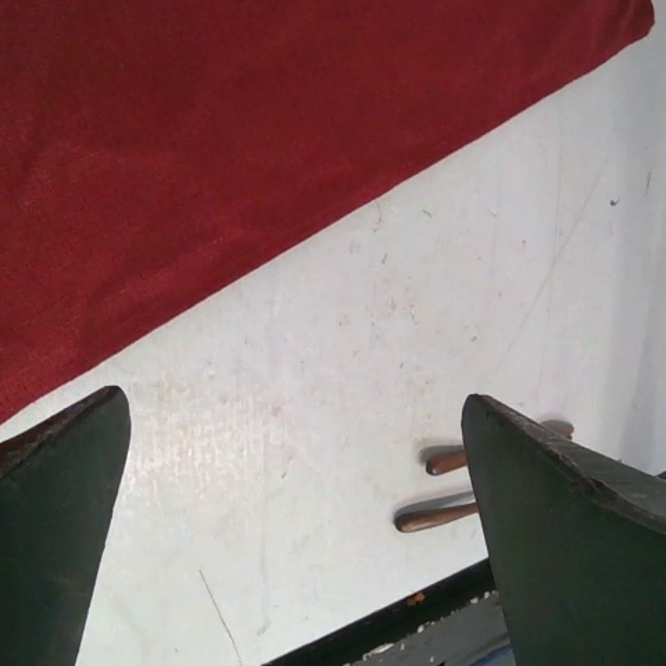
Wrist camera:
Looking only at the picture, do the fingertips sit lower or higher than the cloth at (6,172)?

The fingertips are lower in the picture.

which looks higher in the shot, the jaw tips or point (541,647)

The jaw tips are higher in the shot.

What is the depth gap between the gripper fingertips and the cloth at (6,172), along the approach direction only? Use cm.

About 9.1 centimeters along the axis.

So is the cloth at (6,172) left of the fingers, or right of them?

Easy: left.

